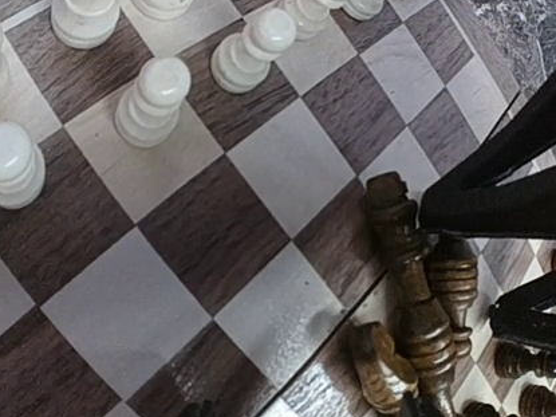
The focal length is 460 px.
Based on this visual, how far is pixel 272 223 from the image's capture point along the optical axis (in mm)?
125

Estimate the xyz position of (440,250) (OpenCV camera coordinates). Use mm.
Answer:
(52, 14, 141)

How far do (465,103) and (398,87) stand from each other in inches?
1.48

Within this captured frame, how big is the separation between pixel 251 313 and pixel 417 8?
133 millimetres

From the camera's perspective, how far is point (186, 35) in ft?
0.391

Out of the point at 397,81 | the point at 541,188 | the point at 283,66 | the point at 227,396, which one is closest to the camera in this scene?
the point at 541,188

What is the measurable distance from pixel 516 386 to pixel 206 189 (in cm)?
15.5

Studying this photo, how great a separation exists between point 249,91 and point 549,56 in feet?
0.835

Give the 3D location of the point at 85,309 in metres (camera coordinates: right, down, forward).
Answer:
(-0.045, 0.024, 0.099)

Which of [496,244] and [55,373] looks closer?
[55,373]

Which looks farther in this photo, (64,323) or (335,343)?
(335,343)

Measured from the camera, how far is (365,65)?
0.485ft

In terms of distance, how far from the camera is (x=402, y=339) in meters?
0.128

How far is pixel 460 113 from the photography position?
6.65 inches

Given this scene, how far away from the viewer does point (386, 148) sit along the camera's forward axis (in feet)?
0.483

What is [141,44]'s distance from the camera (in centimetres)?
11.3

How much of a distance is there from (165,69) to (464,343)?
0.121 m

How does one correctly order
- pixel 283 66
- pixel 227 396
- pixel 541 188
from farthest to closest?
pixel 283 66 > pixel 227 396 > pixel 541 188

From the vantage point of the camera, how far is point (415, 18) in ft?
0.540

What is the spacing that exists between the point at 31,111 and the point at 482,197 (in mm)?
115

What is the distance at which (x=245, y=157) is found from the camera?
123 millimetres

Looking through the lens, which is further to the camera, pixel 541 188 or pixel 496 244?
pixel 496 244

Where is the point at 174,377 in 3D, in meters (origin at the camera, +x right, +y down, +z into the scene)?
(-0.025, 0.042, 0.107)
